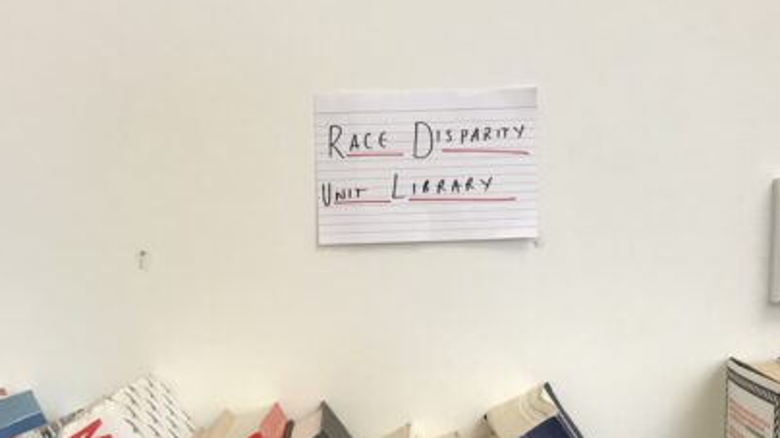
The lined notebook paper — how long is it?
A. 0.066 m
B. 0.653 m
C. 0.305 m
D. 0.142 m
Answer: D
